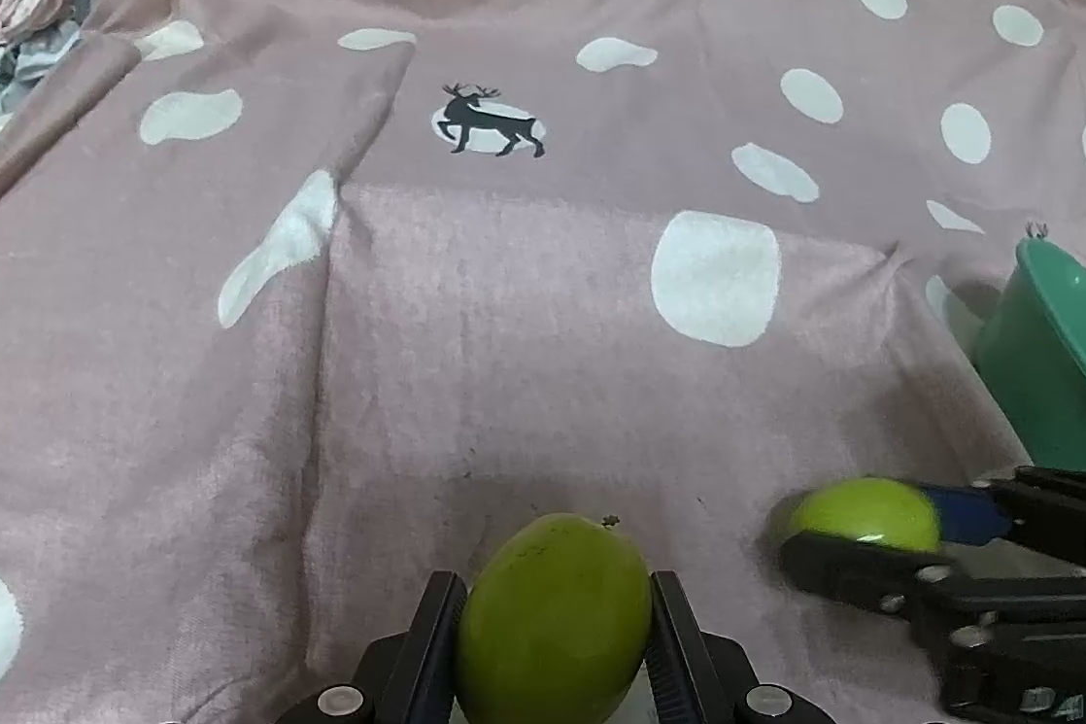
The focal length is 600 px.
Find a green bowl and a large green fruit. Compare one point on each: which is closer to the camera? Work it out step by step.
Green bowl: at (1066, 359), depth: about 19.3 cm
Large green fruit: at (559, 612), depth: about 9.5 cm
Depths: 9.5 < 19.3
Closer: large green fruit
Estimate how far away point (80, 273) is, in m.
0.19
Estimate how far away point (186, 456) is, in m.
0.14
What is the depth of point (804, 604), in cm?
17.7
